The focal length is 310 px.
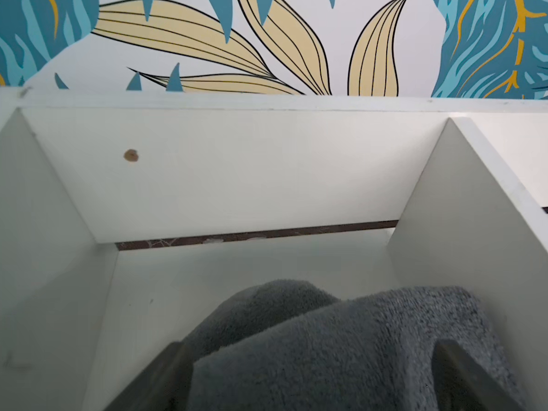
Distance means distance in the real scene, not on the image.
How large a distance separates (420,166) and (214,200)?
11.4cm

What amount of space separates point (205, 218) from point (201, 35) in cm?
26.4

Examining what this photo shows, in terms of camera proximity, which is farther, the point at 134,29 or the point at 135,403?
the point at 134,29

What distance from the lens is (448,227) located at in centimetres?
14.9

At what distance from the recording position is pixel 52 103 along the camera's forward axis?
13.3cm

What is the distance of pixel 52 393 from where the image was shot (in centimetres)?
15.0

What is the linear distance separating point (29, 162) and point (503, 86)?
0.58m

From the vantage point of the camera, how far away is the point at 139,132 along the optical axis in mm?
138

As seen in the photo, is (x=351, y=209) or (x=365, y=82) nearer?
(x=351, y=209)

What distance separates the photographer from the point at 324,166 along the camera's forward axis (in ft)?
0.51

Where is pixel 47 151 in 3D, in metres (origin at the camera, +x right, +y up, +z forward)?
(-0.094, 0.022, 0.142)

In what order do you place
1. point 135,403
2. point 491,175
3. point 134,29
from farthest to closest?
point 134,29 → point 491,175 → point 135,403

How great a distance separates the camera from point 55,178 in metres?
0.15

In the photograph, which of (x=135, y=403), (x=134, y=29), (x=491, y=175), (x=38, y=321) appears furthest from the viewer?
(x=134, y=29)

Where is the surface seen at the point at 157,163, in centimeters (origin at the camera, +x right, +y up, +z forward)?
(-5.2, 1.9, 14.9)

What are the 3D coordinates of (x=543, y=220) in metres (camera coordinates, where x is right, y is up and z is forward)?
(0.098, -0.005, 0.102)

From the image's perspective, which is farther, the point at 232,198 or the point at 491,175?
the point at 232,198

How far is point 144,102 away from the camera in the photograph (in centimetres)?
13.2

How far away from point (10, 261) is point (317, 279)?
0.501 feet

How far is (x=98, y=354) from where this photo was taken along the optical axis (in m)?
0.18

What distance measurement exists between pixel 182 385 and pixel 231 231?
0.09 metres

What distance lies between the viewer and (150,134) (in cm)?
13.8

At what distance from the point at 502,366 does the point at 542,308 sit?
0.03 m
